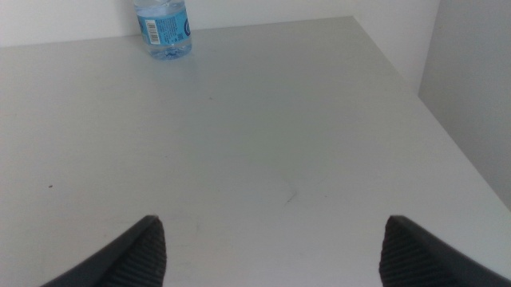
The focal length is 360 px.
<question>how much do we translate the arm in the plane normal to the approach direction to target the bottle near [160, 13]
Report lengths in centimetres. Positive means left and up.</question>
<answer>+13.5, +6.6</answer>
<question>Determine the axial distance between the fingertips and the bottle near [160, 13]. Report lengths in centimetres.</question>
<answer>41.4</answer>
